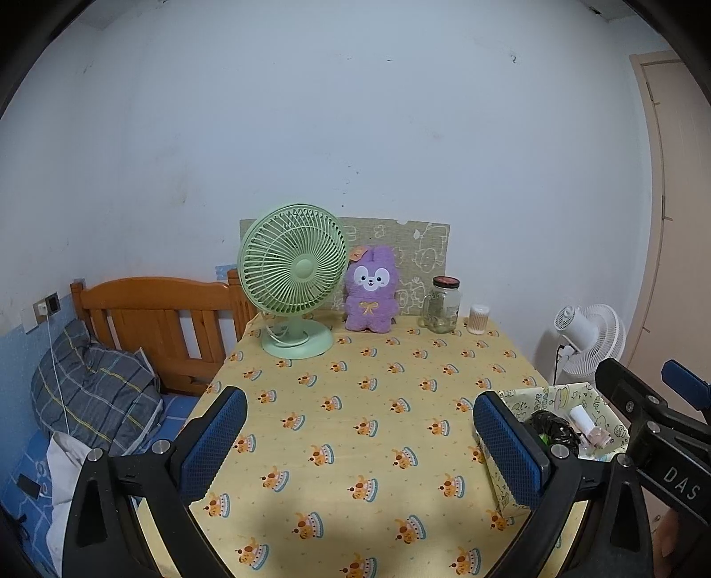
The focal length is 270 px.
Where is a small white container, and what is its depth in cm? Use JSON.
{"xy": [478, 319], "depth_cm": 69.4}
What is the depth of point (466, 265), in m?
0.758
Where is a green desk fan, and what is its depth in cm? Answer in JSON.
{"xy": [295, 278], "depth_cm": 47.1}
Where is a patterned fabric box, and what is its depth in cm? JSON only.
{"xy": [524, 396], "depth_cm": 32.2}
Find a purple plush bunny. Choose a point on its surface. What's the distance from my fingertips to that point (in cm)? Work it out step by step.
Where the fingertips would meet: at (357, 382), depth ~ 13.1 cm
Purple plush bunny: at (369, 296), depth ~ 67.9 cm
Ahead = object depth - fingertip depth = 67.9 - 13.1 = 54.8 cm
Right of the fingertips ~ 2.9 cm
Down from the fingertips ~ -7.1 cm
Distance = sqrt(ahead**2 + right**2 + down**2) = sqrt(54.8**2 + 2.9**2 + (-7.1)**2) = 55.3 cm
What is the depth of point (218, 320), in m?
0.794
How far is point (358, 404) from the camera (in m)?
0.452
